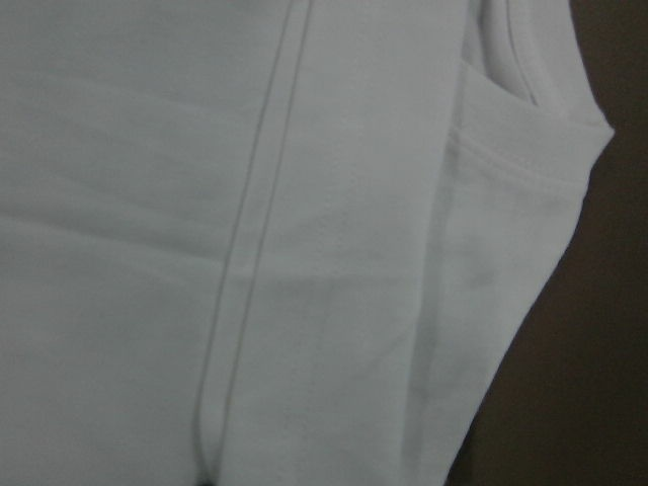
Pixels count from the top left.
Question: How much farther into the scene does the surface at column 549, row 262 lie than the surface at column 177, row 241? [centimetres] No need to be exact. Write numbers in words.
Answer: three centimetres

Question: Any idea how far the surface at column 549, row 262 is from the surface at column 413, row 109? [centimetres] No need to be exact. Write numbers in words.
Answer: seven centimetres

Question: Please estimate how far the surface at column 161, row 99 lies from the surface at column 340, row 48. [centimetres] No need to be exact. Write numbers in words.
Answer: six centimetres

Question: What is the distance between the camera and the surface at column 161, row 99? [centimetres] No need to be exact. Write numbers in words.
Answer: thirteen centimetres

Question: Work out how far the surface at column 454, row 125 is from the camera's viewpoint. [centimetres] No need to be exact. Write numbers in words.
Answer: fifteen centimetres

